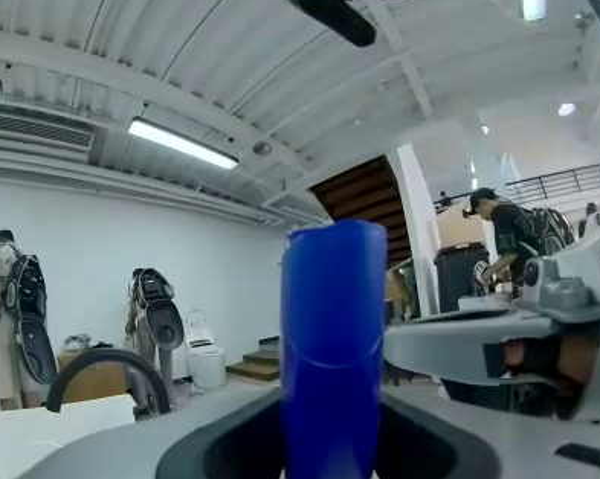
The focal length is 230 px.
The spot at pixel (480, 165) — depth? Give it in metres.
Looks like 1.824 metres.
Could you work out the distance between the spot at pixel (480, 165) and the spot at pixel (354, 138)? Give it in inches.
The distance is about 57.8 inches.
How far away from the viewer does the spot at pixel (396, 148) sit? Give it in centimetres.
Around 261.0 centimetres.
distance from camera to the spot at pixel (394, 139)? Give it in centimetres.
245.2 centimetres or so.
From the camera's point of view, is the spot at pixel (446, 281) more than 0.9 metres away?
yes
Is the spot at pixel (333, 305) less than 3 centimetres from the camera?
no
